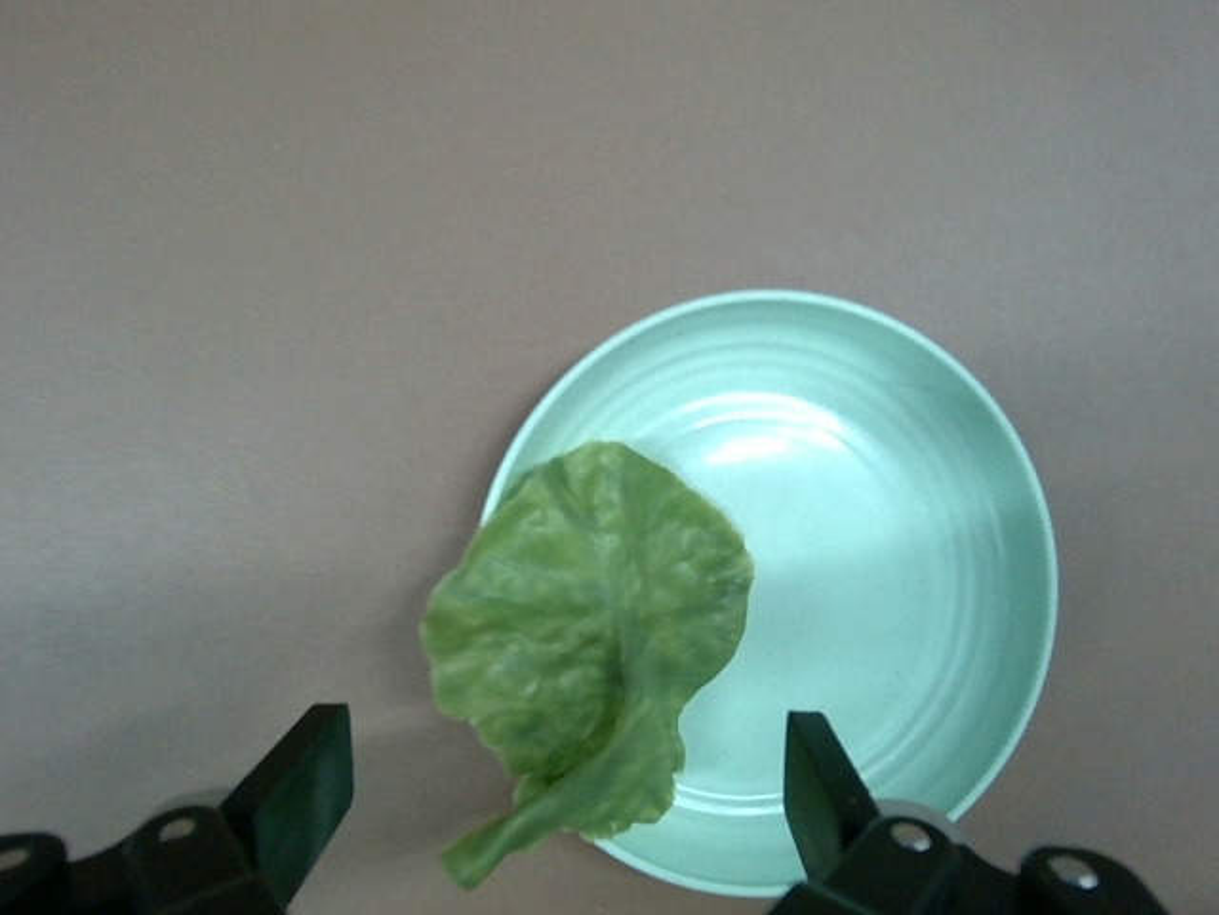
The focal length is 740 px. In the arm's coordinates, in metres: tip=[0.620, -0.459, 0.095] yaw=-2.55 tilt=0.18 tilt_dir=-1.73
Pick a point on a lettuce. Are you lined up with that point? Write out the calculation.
Lettuce: pixel (591, 609)
Going straight down, the gripper lands at: (558, 682)
Offset right in the picture ≈ 0.011 m
Offset up in the picture ≈ 0.020 m
Picture right, in the arm's axes = (cos(yaw), sin(yaw)) = (cos(-2.55), sin(-2.55)) = (-0.830, -0.558)
Picture up, in the arm's axes = (-sin(yaw), cos(yaw)) = (0.558, -0.830)
Move = offset right × picture right + offset up × picture up = 0.011 × (-0.830, -0.558) + 0.020 × (0.558, -0.830) = (0.002, -0.023) m
New position = tip + move = (0.620, -0.459) + (0.002, -0.023) = (0.622, -0.482) m
Length of the move = √(0.002² + (-0.023)²) = 0.023 m
Lined up (within 0.02 m)? 0.023 ≥ 0.02, so no
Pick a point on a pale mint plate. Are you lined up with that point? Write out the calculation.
Pale mint plate: pixel (873, 477)
Going straight down, the gripper lands at: (558, 682)
Offset right in the picture ≈ 0.117 m
Offset up in the picture ≈ 0.060 m
Picture right, in the arm's axes = (cos(yaw), sin(yaw)) = (cos(-2.55), sin(-2.55)) = (-0.830, -0.558)
Picture up, in the arm's axes = (-sin(yaw), cos(yaw)) = (0.558, -0.830)
Move = offset right × picture right + offset up × picture up = 0.117 × (-0.830, -0.558) + 0.060 × (0.558, -0.830) = (-0.064, -0.115) m
New position = tip + move = (0.620, -0.459) + (-0.064, -0.115) = (0.556, -0.574) m
Length of the move = √((-0.064)² + (-0.115)²) = 0.132 m
Lined up (within 0.02 m)? 0.132 ≥ 0.02, so no
